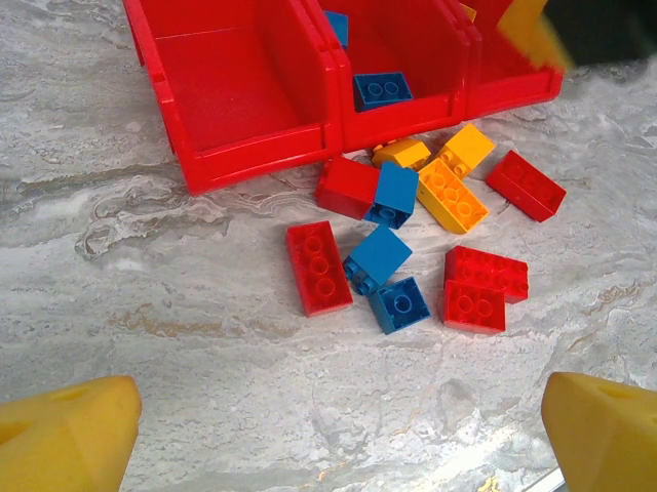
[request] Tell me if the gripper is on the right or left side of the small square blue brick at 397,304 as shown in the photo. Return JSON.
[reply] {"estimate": "left"}
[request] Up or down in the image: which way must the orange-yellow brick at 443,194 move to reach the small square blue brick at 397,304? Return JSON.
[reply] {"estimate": "down"}
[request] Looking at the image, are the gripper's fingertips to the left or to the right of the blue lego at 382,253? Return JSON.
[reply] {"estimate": "left"}
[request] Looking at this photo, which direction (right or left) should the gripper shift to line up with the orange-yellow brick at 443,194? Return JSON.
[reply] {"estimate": "right"}
